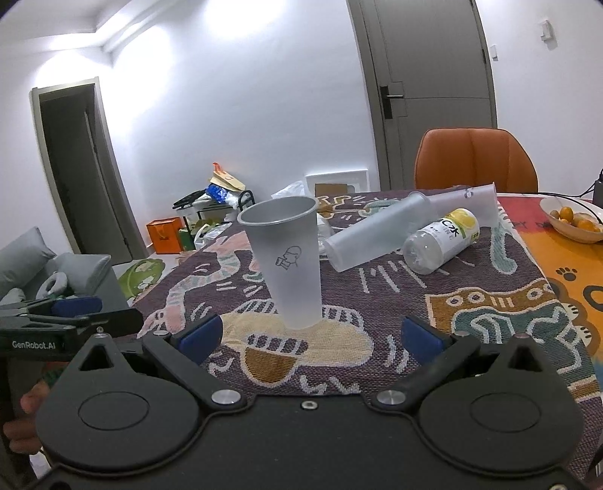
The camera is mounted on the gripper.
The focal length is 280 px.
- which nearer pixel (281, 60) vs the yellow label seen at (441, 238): yellow label seen at (441, 238)
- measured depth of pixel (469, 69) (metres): 1.33
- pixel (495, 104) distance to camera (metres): 1.39
